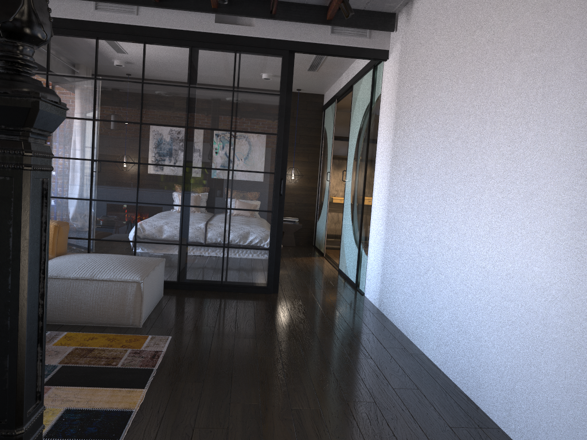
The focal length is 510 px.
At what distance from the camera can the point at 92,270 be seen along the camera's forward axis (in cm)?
370

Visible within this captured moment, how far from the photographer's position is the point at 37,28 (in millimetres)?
1176

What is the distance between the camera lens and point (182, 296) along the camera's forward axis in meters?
4.67

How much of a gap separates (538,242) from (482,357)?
764 mm

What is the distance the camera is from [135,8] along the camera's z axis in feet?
15.3

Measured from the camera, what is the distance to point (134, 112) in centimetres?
477

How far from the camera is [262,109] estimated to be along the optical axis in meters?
4.88

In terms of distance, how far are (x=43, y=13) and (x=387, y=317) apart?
12.3 ft

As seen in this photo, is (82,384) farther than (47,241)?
Yes

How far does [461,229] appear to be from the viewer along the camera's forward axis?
3044 millimetres

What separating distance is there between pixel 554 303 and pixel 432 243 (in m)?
1.40

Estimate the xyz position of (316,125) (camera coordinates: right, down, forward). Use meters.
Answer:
(0.41, -1.76, 9.14)

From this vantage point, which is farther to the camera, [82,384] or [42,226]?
[82,384]

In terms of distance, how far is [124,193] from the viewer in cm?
483

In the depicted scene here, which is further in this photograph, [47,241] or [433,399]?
[433,399]

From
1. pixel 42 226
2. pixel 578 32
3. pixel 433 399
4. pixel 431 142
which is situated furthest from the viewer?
pixel 431 142

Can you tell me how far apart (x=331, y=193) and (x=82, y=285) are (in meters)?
6.17

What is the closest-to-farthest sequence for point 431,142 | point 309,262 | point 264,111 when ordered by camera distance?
point 431,142
point 264,111
point 309,262

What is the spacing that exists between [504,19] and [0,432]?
2.80m

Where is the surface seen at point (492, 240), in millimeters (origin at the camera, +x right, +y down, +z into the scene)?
(1039, 92, 2652)

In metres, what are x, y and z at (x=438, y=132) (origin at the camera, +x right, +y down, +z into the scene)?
(1.00, -0.63, 3.50)

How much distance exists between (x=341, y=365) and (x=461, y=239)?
1.06m

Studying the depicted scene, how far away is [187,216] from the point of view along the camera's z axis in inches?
193
